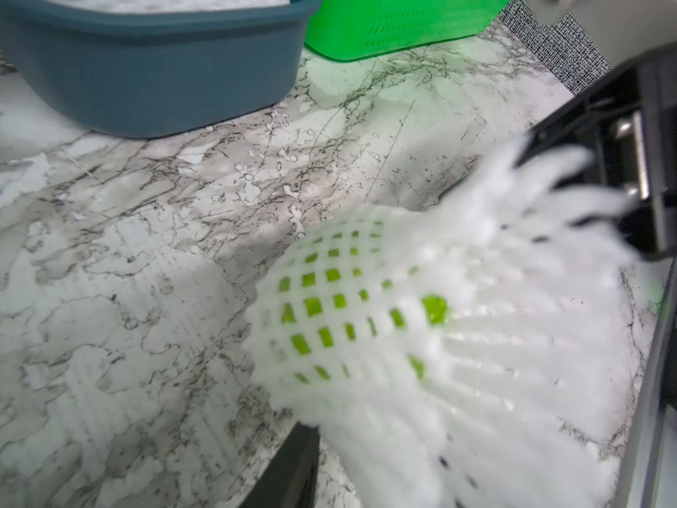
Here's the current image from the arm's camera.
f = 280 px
[request] what is distance of the surface at (667,479) to the camera
I need it in cm. Leave out the unit.
[reply] 16.0
[request] Roughly how much farther back than the surface at (238,444) is the surface at (240,234), in cm? Leave out the unit.
[reply] 4.0
[request] What is the depth value of the surface at (81,53), in cm? Leave out the unit.
[reply] 12.0
[request] State how much farther from the camera the surface at (287,144) is than the surface at (100,156). I need it in cm. Leave out the unit.
[reply] 3.8
